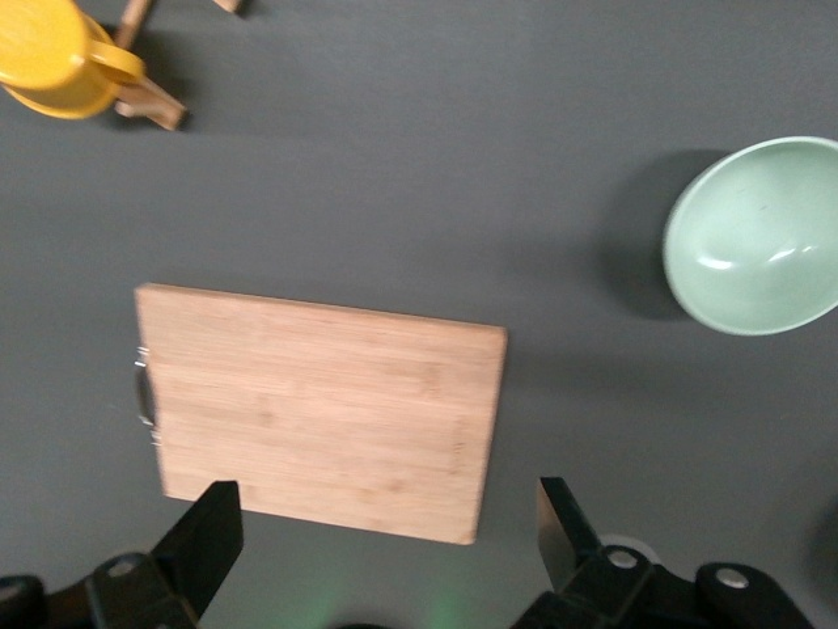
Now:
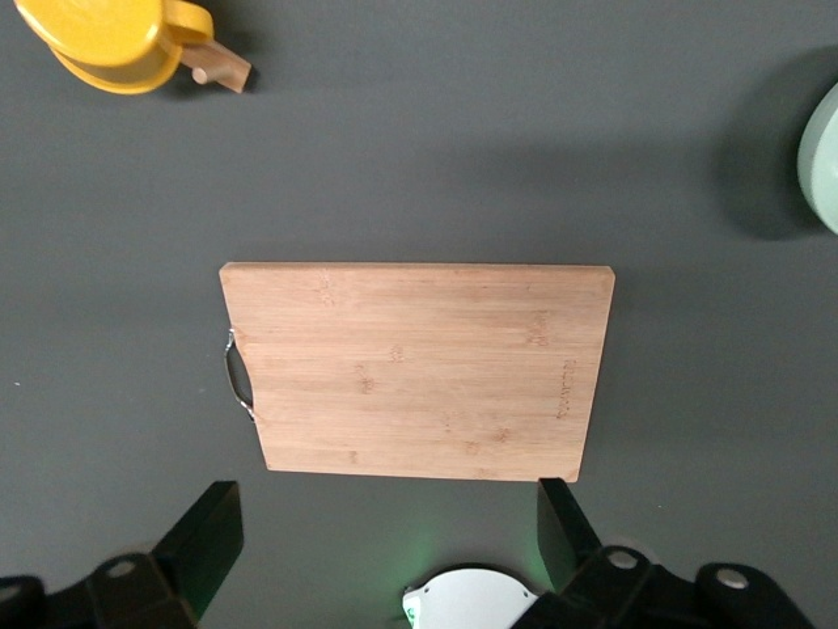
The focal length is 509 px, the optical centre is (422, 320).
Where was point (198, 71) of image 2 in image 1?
[120, 104]
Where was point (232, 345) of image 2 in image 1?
[142, 363]
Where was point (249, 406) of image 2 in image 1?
[153, 427]
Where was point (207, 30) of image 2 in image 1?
[135, 72]
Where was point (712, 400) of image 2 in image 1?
[603, 473]
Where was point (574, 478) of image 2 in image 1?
[468, 541]
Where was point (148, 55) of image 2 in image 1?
[76, 85]
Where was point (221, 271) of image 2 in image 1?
[138, 290]
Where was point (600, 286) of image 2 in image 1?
[490, 345]
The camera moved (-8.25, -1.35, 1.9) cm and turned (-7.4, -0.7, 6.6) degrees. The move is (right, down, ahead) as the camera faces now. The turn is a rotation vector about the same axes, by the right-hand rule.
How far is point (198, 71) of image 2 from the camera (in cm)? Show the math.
Match in image 1: (120, 104)
Lens distortion: small
Without the rotation = (120, 104) rotated by (7.4, 0.7, -6.6) degrees = (82, 63)
Disparity in x = 82 - 198 = -116 px
Pixels from centre = 82 - 422 = -340 px
Depth = (focal length * move right - pixels from centre * move ahead) / disparity = (509 * (-8.25) - (-340) * 1.9) / (-116) = (-4199.25 - (-646)) / (-116) = -3553.25 / (-116) = 30.6 cm
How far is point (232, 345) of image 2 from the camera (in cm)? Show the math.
Match in image 1: (142, 363)
Lens distortion: small
Without the rotation = (142, 363) rotated by (7.4, 0.7, -6.6) degrees = (155, 328)
Disparity in x = 155 - 232 = -77 px
Pixels from centre = 155 - 422 = -267 px
Depth = (focal length * move right - pixels from centre * move ahead) / disparity = (509 * (-8.25) - (-267) * 1.9) / (-77) = (-4199.25 - (-507.3)) / (-77) = -3691.95 / (-77) = 47.9 cm
